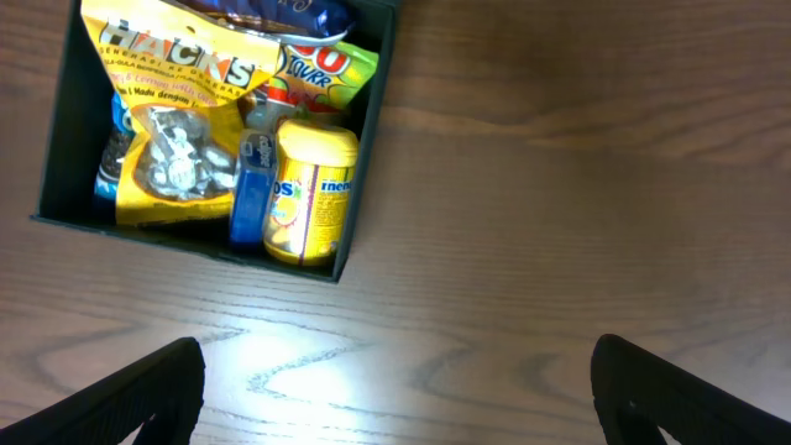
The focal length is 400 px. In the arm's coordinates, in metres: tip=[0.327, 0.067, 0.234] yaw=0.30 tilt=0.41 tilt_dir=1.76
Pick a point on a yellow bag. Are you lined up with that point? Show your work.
Yellow bag: at (186, 63)
Where the gripper would land: (379, 254)
Gap right in the picture ≈ -0.125 m
Gap up in the picture ≈ 0.130 m
Picture right, in the arm's axes = (cos(yaw), sin(yaw)) = (cos(0.30), sin(0.30)) = (0.955, 0.296)
Picture up, in the arm's axes = (-sin(yaw), cos(yaw)) = (-0.296, 0.955)
Move = gap right · picture right + gap up · picture up = -0.125 · (0.955, 0.296) + 0.130 · (-0.296, 0.955) = (-0.158, 0.087) m
Goal = tip + move = (0.327, 0.067) + (-0.158, 0.087) = (0.169, 0.154) m
Length of the move = √((-0.158)² + 0.087²) = 0.180 m
Lined up (within 0.02 m)? 0.180 ≥ 0.02, so no
